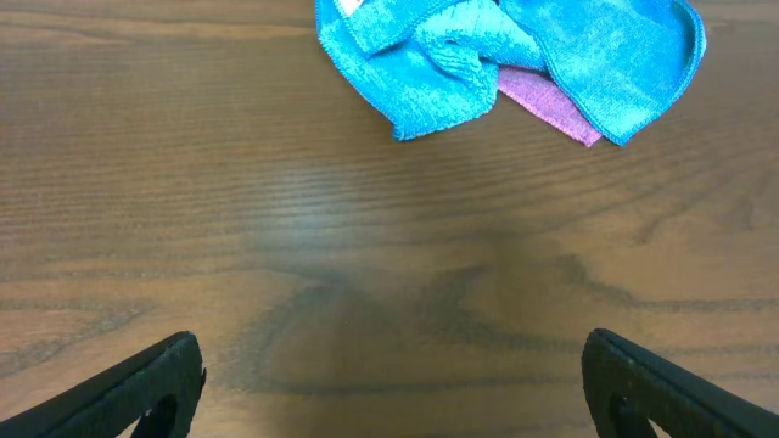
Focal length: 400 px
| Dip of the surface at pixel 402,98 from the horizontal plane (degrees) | 7 deg |
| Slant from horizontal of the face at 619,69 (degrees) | 11 deg |
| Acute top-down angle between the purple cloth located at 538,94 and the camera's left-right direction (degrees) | 41 deg |
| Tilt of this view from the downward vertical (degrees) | 29 deg |
